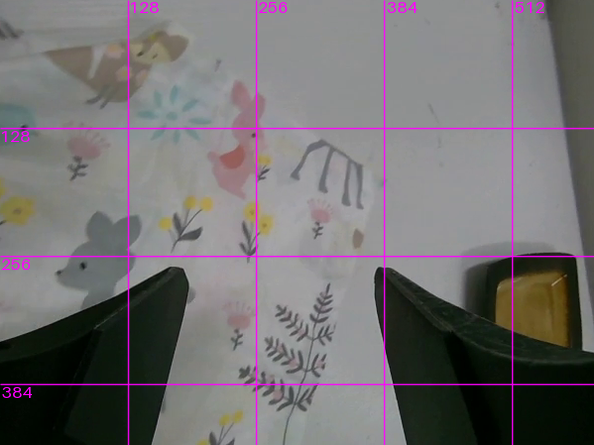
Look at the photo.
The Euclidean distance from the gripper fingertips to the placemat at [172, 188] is 11.5 centimeters.
